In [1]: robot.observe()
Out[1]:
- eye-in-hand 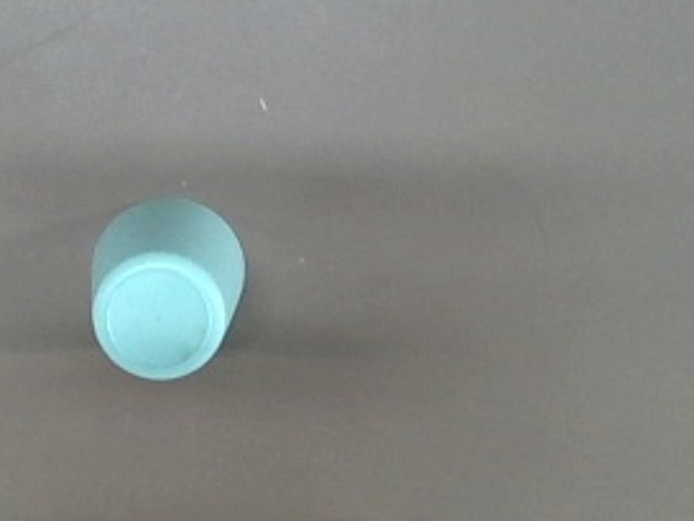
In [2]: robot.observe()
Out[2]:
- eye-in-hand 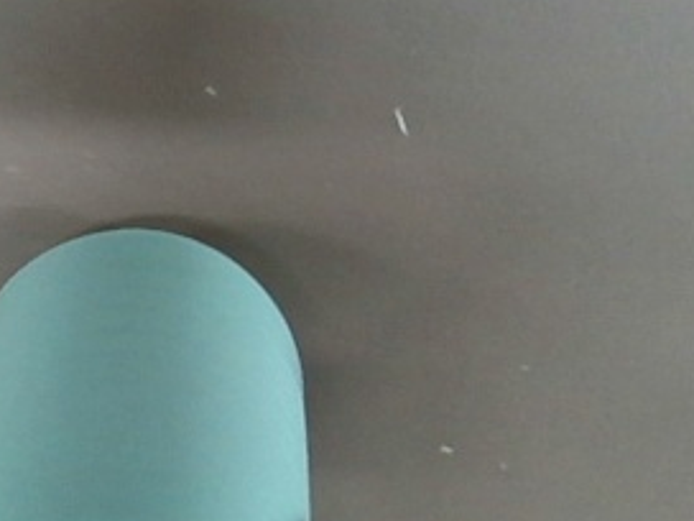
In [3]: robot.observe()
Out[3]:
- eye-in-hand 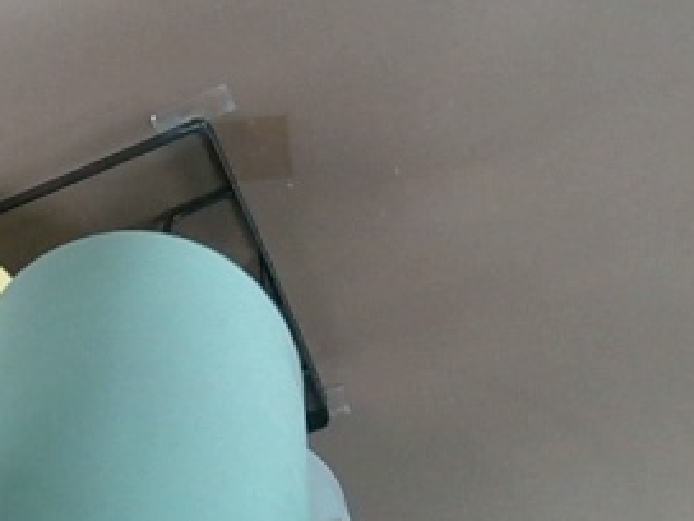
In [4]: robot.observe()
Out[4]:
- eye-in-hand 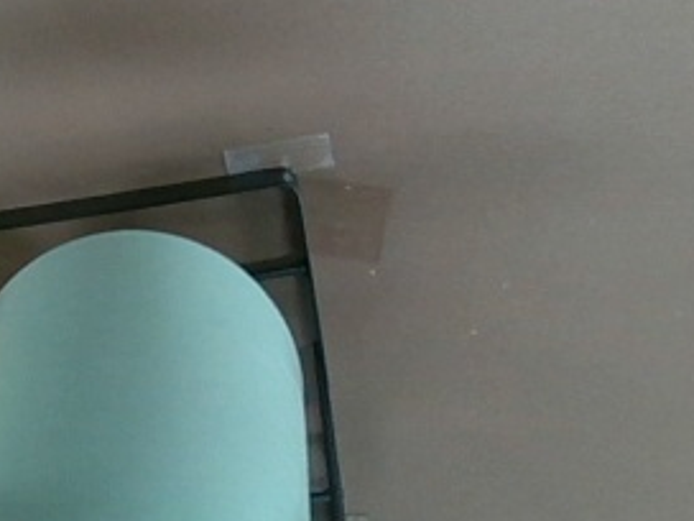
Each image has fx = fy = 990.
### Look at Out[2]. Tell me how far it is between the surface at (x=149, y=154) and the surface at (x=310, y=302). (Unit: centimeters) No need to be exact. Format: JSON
{"estimate_cm": 5}

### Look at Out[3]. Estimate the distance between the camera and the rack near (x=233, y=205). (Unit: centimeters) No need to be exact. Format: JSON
{"estimate_cm": 37}

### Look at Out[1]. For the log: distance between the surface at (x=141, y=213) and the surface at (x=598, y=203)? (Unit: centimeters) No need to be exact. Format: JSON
{"estimate_cm": 22}

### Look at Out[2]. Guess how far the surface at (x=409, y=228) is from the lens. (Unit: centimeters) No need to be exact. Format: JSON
{"estimate_cm": 22}

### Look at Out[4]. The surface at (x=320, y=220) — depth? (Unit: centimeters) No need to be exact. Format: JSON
{"estimate_cm": 29}

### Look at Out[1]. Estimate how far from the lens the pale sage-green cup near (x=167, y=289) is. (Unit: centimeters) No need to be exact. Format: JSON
{"estimate_cm": 41}

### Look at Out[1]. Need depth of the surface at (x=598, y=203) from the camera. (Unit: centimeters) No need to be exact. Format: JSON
{"estimate_cm": 51}

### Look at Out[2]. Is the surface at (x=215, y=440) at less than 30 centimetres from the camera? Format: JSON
{"estimate": true}

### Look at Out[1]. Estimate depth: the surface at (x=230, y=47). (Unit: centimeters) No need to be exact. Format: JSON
{"estimate_cm": 47}

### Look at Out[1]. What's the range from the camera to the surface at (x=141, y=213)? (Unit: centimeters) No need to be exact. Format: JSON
{"estimate_cm": 47}

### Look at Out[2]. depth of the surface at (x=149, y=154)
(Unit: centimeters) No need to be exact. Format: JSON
{"estimate_cm": 20}

